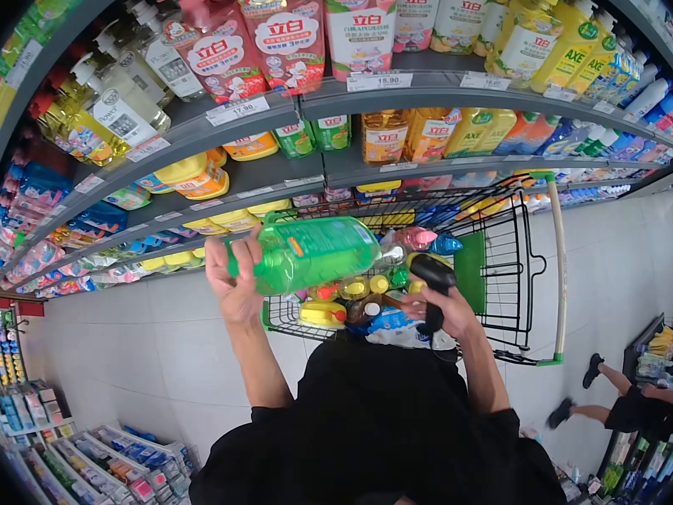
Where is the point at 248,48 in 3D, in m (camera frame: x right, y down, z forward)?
(-0.119, -0.265, 0.246)

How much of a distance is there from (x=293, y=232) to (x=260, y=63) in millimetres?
249

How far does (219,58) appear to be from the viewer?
0.238m

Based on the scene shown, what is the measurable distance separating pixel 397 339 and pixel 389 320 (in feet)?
0.292

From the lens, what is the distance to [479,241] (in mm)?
727

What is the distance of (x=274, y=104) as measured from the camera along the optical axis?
344 millimetres

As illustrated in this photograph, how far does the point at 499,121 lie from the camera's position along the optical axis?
18.18 inches

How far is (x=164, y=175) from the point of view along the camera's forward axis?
20.60 inches

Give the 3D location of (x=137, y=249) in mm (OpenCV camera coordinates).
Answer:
(-988, -12, 1007)

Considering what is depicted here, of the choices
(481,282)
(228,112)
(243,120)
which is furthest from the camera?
(481,282)

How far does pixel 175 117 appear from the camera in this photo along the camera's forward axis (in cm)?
43.6

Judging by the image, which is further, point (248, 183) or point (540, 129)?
point (248, 183)

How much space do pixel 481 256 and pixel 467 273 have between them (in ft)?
0.255

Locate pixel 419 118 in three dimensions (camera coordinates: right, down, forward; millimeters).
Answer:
(172, -283, 476)

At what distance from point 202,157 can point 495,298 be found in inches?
65.53

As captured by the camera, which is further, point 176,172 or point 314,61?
point 176,172

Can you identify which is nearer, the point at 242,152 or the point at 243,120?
the point at 243,120

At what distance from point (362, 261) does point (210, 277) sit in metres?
0.254

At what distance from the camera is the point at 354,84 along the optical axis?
32.6 centimetres

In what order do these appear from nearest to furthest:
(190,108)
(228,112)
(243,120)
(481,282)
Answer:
(228,112) → (243,120) → (190,108) → (481,282)

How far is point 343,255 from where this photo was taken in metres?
0.415

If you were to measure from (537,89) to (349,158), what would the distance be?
0.539m

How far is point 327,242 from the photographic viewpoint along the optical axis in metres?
0.359
